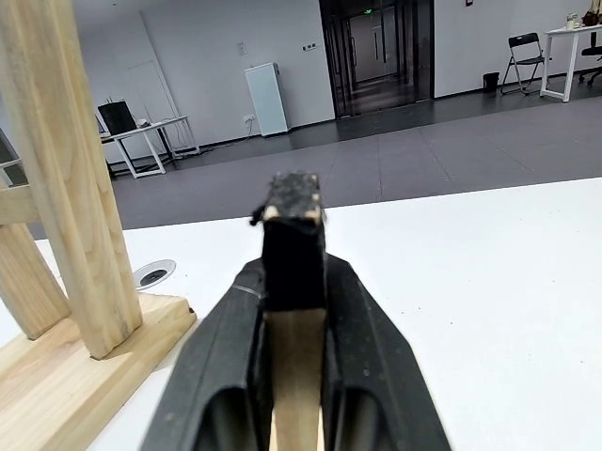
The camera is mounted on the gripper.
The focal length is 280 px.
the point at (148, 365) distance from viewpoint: 0.208 m
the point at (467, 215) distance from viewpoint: 0.309 m
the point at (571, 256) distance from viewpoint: 0.225 m
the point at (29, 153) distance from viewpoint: 0.144 m
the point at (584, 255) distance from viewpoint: 0.222 m
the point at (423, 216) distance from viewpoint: 0.326 m
